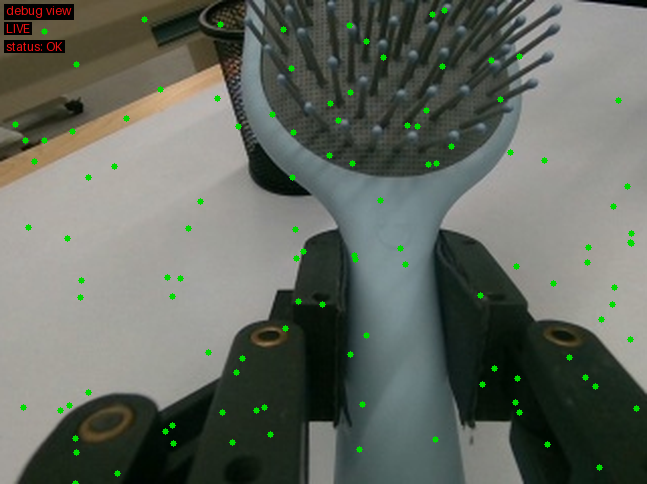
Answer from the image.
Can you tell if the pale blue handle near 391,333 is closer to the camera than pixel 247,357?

nope

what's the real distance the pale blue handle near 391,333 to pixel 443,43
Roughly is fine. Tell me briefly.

Close to 0.06 m.

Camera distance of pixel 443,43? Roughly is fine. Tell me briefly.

Depth: 0.09 m.

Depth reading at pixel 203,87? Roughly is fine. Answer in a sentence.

It's roughly 0.47 m from the lens.

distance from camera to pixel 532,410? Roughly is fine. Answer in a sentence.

The camera is 0.07 m from pixel 532,410.

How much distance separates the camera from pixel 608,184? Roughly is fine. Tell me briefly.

Maybe 0.24 m.

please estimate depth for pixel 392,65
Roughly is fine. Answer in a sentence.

Pixel 392,65 sits about 0.09 m away.

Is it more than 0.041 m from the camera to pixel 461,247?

yep

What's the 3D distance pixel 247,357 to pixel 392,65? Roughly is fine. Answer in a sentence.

It's about 0.07 m.

